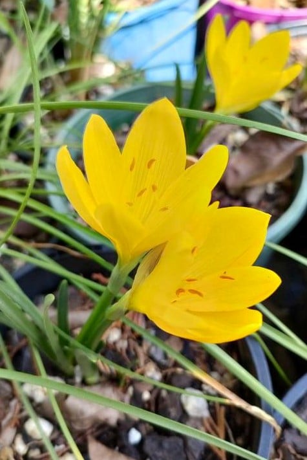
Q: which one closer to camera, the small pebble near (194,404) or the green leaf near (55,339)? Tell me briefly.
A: The green leaf.
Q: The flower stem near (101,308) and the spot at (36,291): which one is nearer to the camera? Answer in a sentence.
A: The closer one is the flower stem near (101,308).
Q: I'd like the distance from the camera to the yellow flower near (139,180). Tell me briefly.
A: 9.9 in from the camera.
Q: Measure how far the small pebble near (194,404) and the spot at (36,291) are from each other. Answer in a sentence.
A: I'd say 3.4 in.
